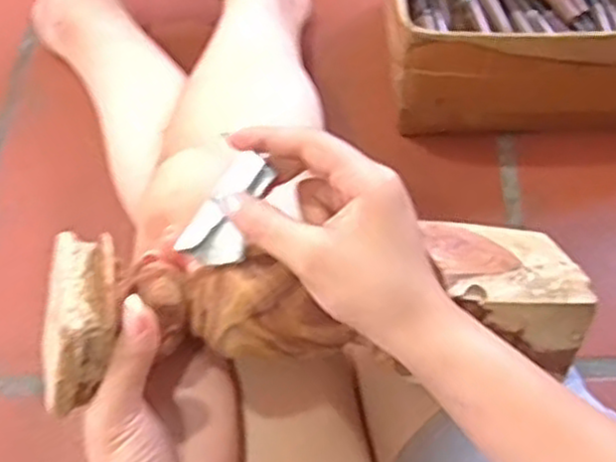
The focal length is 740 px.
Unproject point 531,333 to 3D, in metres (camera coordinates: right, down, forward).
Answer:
(0.136, 0.063, 0.438)

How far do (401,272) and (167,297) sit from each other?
0.386 ft

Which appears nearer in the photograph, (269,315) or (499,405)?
(499,405)

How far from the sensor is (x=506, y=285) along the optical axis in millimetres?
428

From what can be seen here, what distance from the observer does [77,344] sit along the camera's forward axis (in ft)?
1.167

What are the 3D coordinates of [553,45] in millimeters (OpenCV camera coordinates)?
(219, -167, 627)

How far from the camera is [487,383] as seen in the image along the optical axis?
349 millimetres

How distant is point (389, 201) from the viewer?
0.360 metres

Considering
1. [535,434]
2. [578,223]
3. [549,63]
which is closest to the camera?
[535,434]

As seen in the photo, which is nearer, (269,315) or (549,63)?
(269,315)

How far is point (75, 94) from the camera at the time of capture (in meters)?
0.820

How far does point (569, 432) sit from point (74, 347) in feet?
0.761

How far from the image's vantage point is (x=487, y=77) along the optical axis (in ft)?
2.203

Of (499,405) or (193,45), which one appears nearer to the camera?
(499,405)

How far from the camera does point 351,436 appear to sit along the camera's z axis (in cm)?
45.3

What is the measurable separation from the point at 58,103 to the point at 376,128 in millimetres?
328

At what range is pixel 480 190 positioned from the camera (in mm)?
740

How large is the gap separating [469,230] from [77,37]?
49.8 centimetres

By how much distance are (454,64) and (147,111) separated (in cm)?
29.5

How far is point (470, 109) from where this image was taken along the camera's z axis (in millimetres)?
712

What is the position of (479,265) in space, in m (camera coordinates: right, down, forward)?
(0.103, 0.021, 0.434)

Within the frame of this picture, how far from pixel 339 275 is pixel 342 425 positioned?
13.3 cm

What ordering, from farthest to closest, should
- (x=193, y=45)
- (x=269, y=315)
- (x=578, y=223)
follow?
(x=193, y=45) > (x=578, y=223) > (x=269, y=315)
